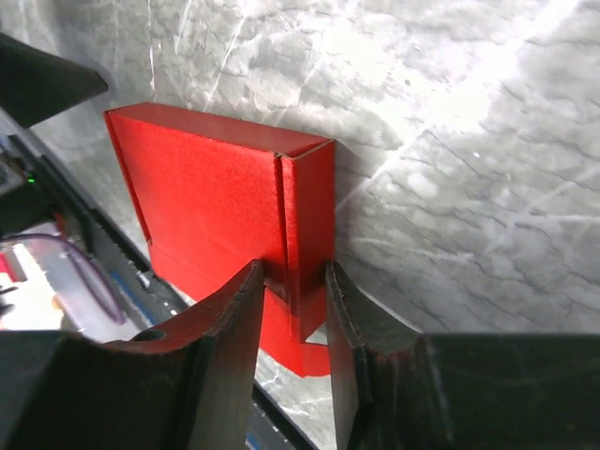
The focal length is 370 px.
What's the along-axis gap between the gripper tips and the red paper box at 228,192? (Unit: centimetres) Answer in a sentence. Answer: Along the tool axis, the red paper box at 228,192 sits beyond the tool tip by 1.7 centimetres.
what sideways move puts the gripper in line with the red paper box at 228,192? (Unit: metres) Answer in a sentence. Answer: Compared with the fingertips, the red paper box at 228,192 sits off to the side by 0.025 metres left.
